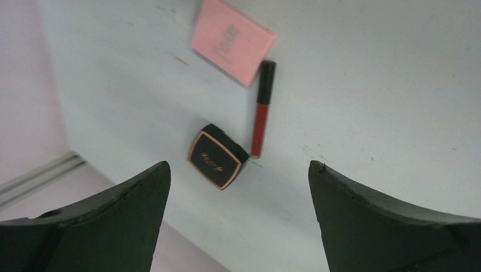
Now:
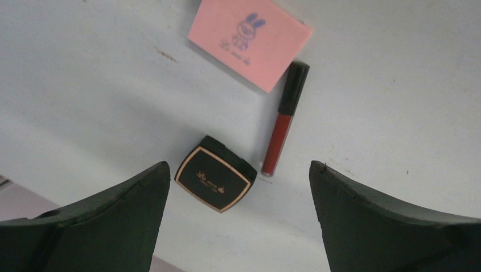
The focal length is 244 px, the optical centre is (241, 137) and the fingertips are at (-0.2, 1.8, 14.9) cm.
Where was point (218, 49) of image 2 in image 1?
[211, 53]
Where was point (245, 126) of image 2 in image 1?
[236, 114]
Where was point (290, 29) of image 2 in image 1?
[257, 35]
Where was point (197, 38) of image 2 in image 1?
[197, 46]
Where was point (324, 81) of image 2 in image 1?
[291, 76]
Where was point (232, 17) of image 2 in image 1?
[218, 29]
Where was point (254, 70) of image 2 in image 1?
[237, 68]
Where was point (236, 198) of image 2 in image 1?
[231, 176]
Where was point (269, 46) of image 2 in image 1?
[244, 49]
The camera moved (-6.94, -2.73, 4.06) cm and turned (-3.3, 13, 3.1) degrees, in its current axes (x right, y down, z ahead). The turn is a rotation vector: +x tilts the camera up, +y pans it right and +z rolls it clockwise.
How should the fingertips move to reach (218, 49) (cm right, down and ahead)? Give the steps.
Match in image 1: (211, 53)
Lens distortion: small
Without the rotation = (211, 53) rotated by (3.3, -13, -3.1) degrees = (145, 35)
Parallax in x = 145 − 218 = -73 px
Pixels from centre = 145 − 241 = -96 px
Depth = (focal length × move right − pixels from centre × move ahead) ÷ parallax = (244 × (-6.94) − (-96) × 4.06) ÷ (-73) = (-1693.36 − (-389.76)) ÷ (-73) = -1303.6 ÷ (-73) = 17.9 cm
Right of the camera = (x − centre x) × depth ÷ focal length = (218 − 241) × 17.9 ÷ 244 = -1.7 cm
Down from the camera = (y − centre y) × depth ÷ focal length = (49 − 137) × 17.9 ÷ 244 = -6.5 cm
From the fingertips = (right, down, depth) − fingertips = (-1.7, -6.5, 17.9) − (-0.2, 1.8, 14.9) = (-1.5, -8.3, 3.0) cm
Is that point where the fingertips would close? no
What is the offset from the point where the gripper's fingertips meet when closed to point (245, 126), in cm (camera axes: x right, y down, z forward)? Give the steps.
Match in image 1: (236, 114)
Lens distortion: small
Without the rotation = (236, 114) rotated by (3.3, -13, -3.1) degrees = (177, 101)
Parallax in x = 177 − 245 = -68 px
Pixels from centre = 177 − 241 = -64 px
Depth = (focal length × move right − pixels from centre × move ahead) ÷ parallax = (244 × (-6.94) − (-64) × 4.06) ÷ (-68) = (-1693.36 − (-259.84)) ÷ (-68) = -1433.52 ÷ (-68) = 21.1 cm
Right of the camera = (x − centre x) × depth ÷ focal length = (245 − 241) × 21.1 ÷ 244 = 0.3 cm
Down from the camera = (y − centre y) × depth ÷ focal length = (126 − 137) × 21.1 ÷ 244 = -1.0 cm
From the fingertips = (right, down, depth) − fingertips = (0.3, -1.0, 21.1) − (-0.2, 1.8, 14.9) = (0.5, -2.8, 6.2) cm
Is that point where the fingertips would close? no
